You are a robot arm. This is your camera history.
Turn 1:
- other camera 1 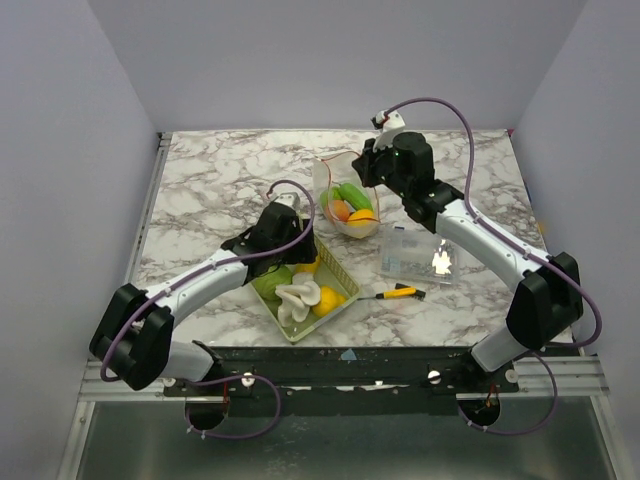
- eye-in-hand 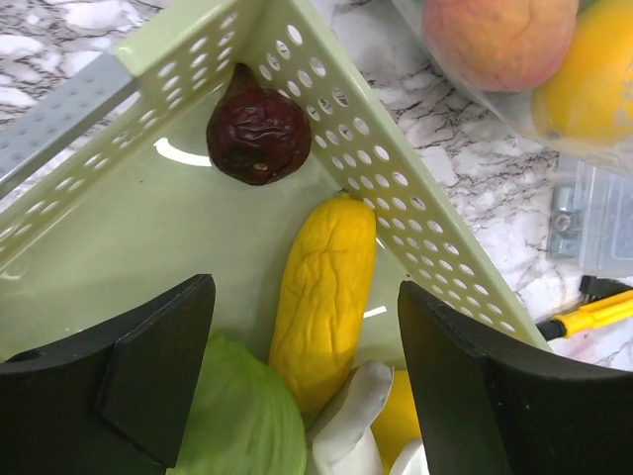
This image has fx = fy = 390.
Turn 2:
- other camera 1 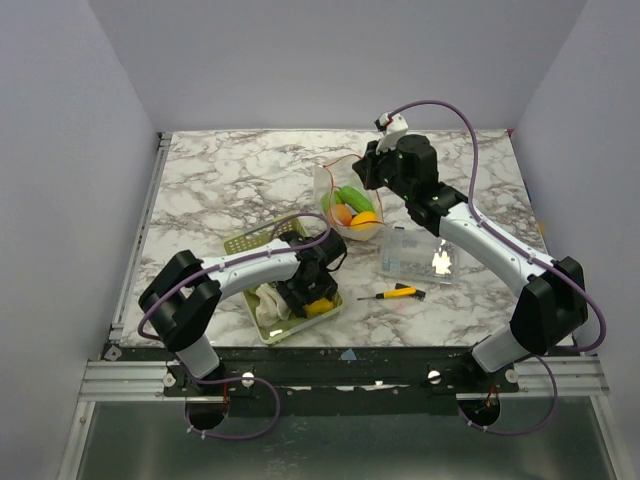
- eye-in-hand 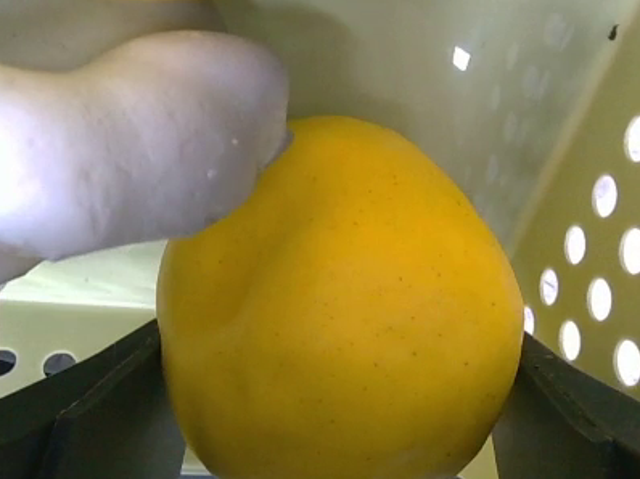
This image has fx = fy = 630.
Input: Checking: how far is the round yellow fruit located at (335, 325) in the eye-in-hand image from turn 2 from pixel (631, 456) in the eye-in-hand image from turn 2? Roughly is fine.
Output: 4 centimetres
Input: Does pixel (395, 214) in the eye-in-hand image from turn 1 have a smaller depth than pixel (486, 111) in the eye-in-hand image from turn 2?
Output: no
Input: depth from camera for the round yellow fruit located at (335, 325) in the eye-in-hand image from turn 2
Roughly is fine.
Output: 9 centimetres
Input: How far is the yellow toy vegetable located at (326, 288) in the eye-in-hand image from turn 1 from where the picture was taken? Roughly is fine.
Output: 20 centimetres
